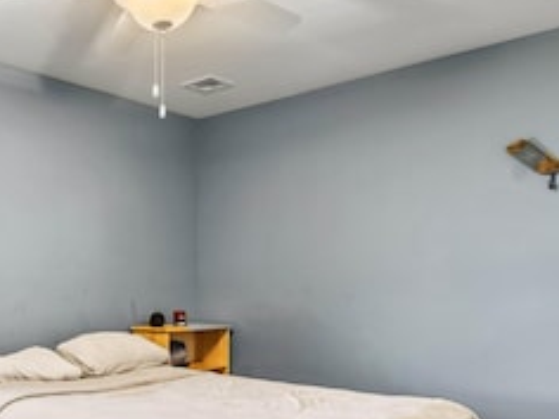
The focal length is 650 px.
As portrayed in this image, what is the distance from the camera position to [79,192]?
4068 mm

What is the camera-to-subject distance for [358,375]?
4.25 meters

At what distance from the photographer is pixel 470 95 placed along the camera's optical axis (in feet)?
13.4

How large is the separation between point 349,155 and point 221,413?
225 cm

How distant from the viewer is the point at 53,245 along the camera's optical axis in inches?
152

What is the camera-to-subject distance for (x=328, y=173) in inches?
177

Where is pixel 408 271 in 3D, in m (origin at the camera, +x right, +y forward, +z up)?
(0.69, 4.16, -0.38)

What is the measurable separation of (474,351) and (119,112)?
2.61 m

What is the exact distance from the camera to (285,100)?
473cm

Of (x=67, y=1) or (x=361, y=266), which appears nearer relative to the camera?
(x=67, y=1)

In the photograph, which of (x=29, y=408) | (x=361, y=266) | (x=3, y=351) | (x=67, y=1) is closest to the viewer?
(x=29, y=408)

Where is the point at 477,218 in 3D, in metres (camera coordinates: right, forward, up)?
(0.99, 4.00, -0.08)

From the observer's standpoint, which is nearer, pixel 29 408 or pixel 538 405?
pixel 29 408

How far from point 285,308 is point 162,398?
174 centimetres

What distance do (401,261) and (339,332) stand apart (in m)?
0.58

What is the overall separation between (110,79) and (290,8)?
1331 millimetres

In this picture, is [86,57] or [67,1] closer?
[67,1]

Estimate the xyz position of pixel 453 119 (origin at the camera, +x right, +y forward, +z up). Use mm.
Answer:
(881, 4124, 471)

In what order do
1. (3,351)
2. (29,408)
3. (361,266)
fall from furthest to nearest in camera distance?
(361,266) → (3,351) → (29,408)

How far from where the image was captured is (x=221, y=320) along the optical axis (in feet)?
15.9

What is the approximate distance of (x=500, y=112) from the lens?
158 inches

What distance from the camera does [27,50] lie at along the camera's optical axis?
3.45 metres

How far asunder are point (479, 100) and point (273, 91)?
121 centimetres
